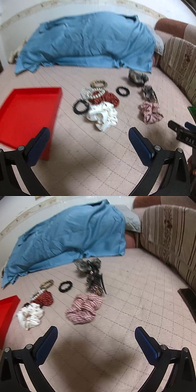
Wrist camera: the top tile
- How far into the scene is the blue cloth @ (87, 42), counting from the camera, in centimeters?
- Estimated at 46.6 centimeters.
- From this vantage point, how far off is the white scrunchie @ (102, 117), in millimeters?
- It's 210 millimeters away.
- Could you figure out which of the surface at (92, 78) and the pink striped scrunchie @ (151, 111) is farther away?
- the surface at (92, 78)
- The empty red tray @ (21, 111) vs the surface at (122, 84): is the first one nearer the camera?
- yes
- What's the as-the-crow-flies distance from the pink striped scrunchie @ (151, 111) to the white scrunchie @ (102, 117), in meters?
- About 0.168 meters apart.
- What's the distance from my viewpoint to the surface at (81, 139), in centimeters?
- 20.7 centimeters from the camera.
